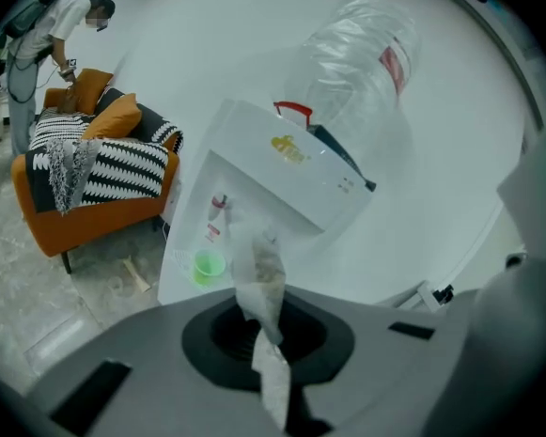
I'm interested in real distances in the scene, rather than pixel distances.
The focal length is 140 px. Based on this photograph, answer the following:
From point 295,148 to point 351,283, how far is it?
0.68 meters

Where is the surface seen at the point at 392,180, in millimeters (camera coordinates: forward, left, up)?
(435, -446, 136)

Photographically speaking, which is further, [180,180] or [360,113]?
[180,180]

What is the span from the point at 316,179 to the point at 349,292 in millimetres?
679

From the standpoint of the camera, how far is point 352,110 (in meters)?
0.39

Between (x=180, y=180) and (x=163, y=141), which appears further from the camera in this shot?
(x=180, y=180)

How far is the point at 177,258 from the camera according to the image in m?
0.34

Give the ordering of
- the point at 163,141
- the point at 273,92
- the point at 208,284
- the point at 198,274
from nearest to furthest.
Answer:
the point at 198,274
the point at 208,284
the point at 273,92
the point at 163,141

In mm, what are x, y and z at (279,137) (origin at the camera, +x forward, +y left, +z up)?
(192, -11, 119)

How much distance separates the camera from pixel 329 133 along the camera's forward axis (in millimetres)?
196

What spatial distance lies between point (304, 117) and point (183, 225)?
1.129 feet

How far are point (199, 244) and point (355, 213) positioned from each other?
0.35 metres

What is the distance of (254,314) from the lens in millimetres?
70

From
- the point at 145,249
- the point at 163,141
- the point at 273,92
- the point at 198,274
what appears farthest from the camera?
the point at 145,249

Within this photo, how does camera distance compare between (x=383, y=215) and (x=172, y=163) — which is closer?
(x=383, y=215)

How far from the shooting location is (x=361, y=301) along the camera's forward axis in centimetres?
62.7

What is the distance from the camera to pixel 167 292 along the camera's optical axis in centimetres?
43.4

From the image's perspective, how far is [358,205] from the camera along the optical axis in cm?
20.3

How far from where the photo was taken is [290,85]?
216 millimetres

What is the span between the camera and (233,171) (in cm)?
24.2

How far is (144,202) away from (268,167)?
681 mm

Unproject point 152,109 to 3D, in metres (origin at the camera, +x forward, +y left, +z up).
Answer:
(0.552, 0.718, 0.657)

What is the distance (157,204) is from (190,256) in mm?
539
